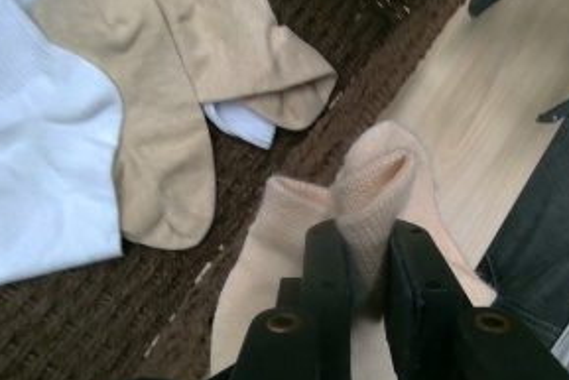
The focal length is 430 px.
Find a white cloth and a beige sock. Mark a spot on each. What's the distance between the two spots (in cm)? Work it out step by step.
White cloth: at (26, 103), depth ≈ 23.3 cm
Beige sock: at (251, 65), depth ≈ 25.6 cm
Gap across the image ≈ 12.3 cm
Depth gap = 25.6 - 23.3 = 2.3 cm
Straight-line distance = √(gap across the image² + depth gap²) = √(12.3² + 2.3²) = 12.5 cm
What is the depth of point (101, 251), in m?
0.243
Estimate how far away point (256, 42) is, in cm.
25.3
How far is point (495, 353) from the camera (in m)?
0.062
